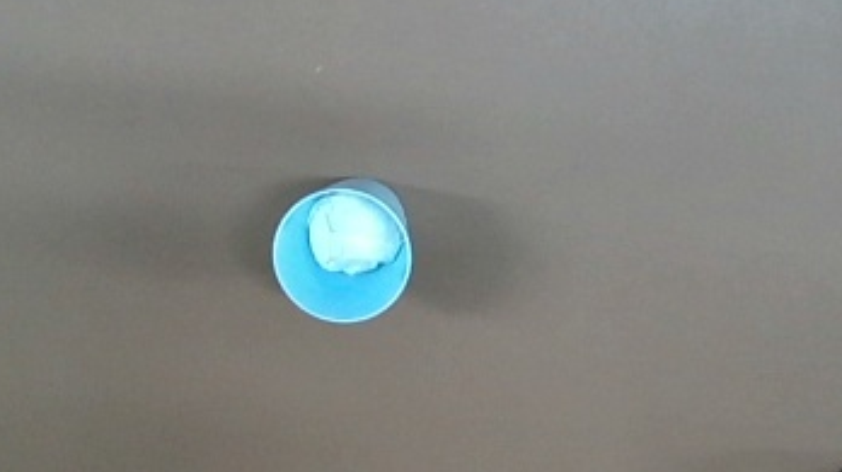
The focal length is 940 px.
From the image, the width of the cup at column 337, row 296 is estimated at 82 mm.
